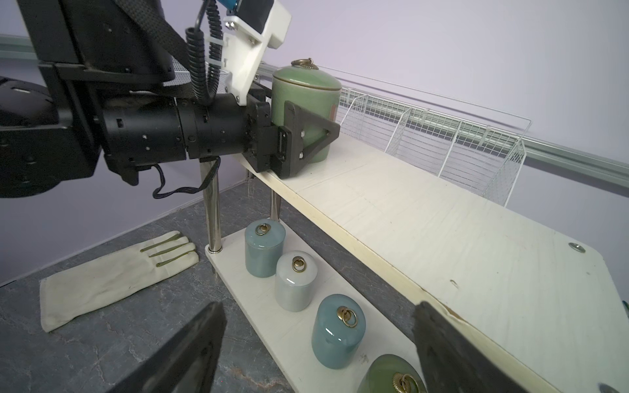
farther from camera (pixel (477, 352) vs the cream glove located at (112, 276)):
the cream glove located at (112, 276)
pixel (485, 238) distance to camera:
200 mm
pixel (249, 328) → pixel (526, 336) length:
437 mm
